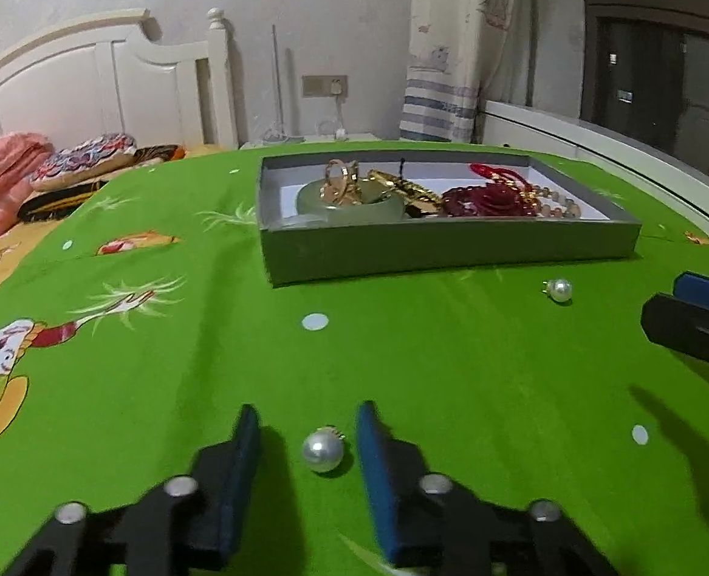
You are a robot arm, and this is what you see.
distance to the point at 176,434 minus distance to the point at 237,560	35 millimetres
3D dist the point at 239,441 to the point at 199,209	257 millimetres
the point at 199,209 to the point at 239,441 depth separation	209 millimetres
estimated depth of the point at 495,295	199 millimetres
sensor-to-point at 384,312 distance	184 millimetres
